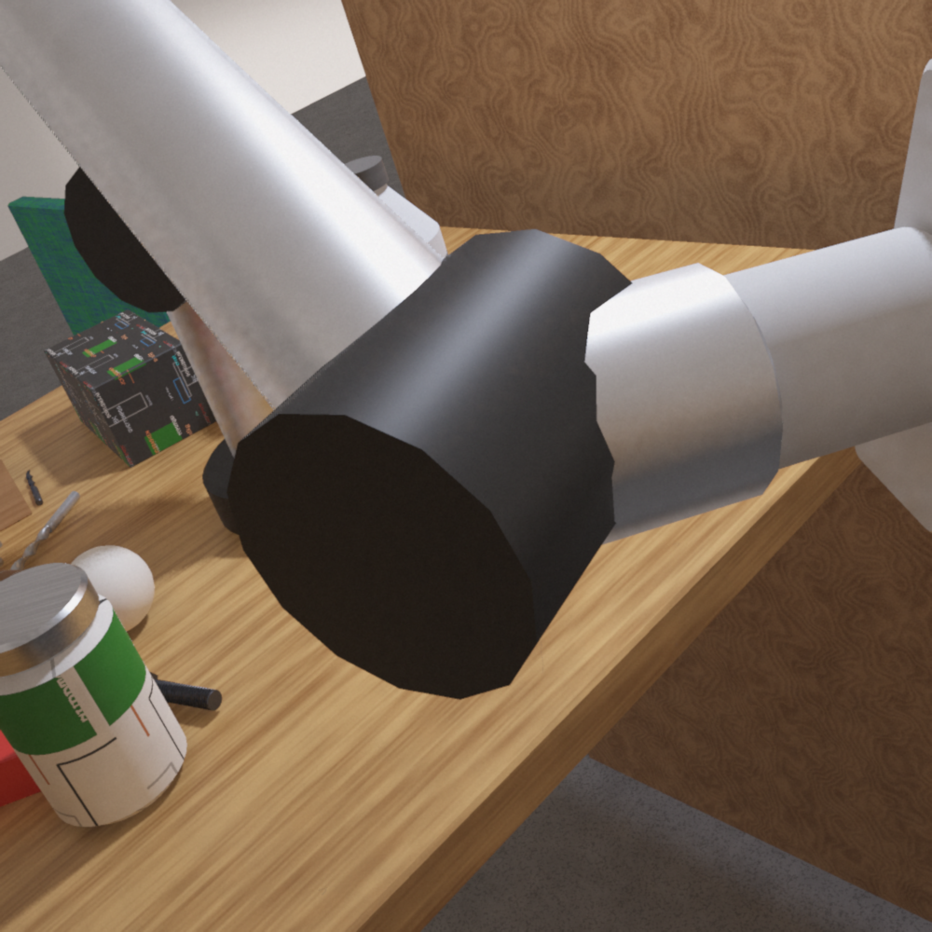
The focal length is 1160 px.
| spatial distance the box at (131, 386) to the jar at (81, 699) | 35.7 centimeters |
| spatial distance point (3, 445) to point (28, 554) | 21.1 centimeters |
| spatial distance point (570, 643) to point (44, 637) | 21.8 centimeters |
